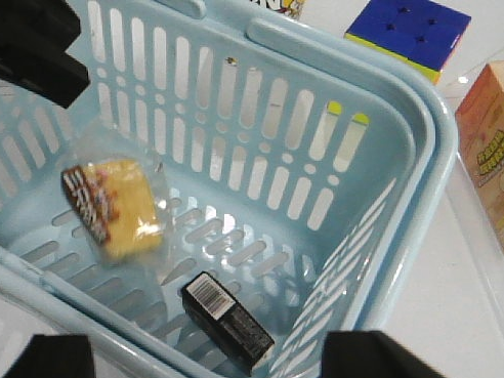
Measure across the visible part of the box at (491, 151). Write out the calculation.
True span ≈ 13.9 cm
Edges: (491, 63), (491, 222)
Span in the image = 222 - 63 = 159 px
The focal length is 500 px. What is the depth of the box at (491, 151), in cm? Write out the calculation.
Distance from the camera = focal length × true span / span in the image = 500 × 13.9 / 159 = 43.7 cm
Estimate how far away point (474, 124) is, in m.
0.47
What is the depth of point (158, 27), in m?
0.35
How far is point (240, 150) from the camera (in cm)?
40.1
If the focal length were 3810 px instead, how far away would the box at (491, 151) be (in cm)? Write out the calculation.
Distance from the camera = focal length × true span / span in the image = 3810 × 13.9 / 159 = 333.1 cm
